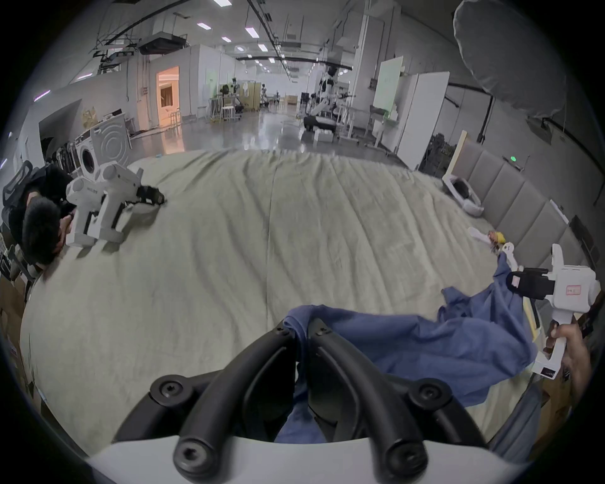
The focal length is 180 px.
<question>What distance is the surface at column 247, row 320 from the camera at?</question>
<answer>228 mm.</answer>
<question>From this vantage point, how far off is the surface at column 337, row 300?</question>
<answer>270 mm.</answer>
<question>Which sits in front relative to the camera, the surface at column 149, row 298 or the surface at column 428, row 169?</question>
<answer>The surface at column 149, row 298.</answer>
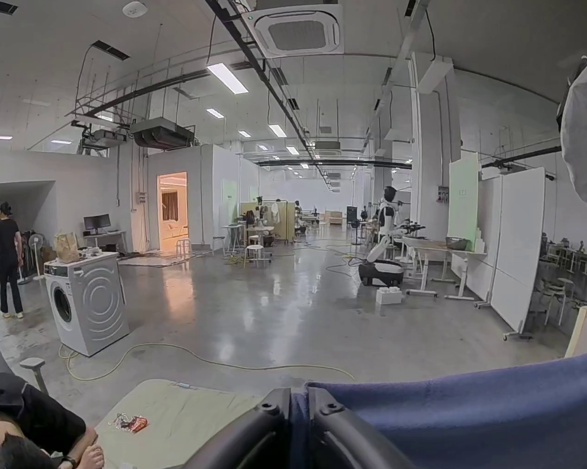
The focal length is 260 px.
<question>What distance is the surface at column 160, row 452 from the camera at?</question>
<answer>542 mm.</answer>
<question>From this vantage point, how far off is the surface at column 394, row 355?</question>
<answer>1928 mm.</answer>
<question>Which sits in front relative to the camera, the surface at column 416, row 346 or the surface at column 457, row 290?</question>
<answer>The surface at column 416, row 346.</answer>
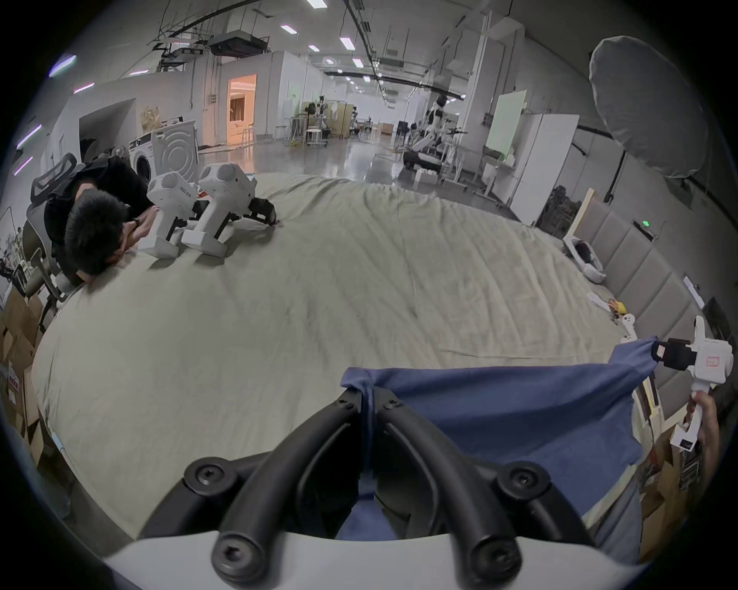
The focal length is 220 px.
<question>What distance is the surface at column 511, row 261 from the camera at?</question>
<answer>555 mm.</answer>
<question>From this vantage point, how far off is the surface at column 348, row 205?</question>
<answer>611 mm.</answer>
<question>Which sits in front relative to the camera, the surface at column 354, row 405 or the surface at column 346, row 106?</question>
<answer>The surface at column 354, row 405.</answer>
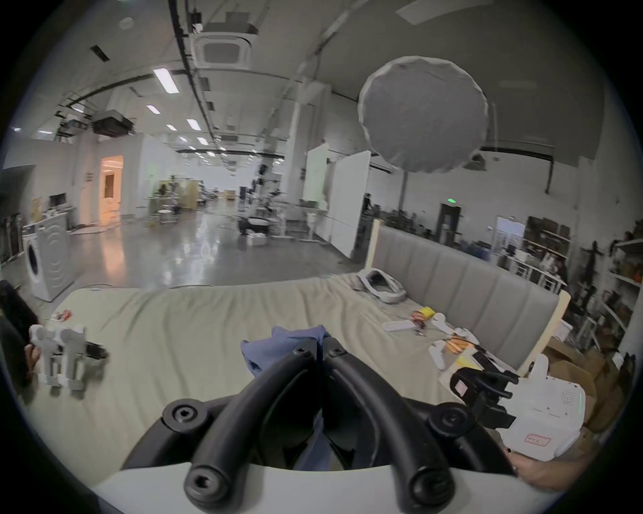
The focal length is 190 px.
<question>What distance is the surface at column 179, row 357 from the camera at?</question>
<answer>417 mm.</answer>
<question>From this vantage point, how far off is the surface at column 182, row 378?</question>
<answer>357 mm.</answer>
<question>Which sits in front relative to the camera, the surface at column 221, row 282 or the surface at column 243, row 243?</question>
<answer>The surface at column 221, row 282.</answer>
